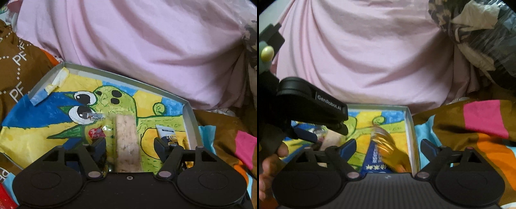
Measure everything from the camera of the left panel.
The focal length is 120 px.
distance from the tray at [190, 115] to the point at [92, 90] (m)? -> 0.238 m
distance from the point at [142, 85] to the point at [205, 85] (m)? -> 0.196 m
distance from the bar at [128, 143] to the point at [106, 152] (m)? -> 0.037 m
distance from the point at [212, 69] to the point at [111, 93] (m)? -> 0.314 m
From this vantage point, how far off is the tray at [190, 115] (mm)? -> 269 mm
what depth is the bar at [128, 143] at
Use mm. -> 170 mm
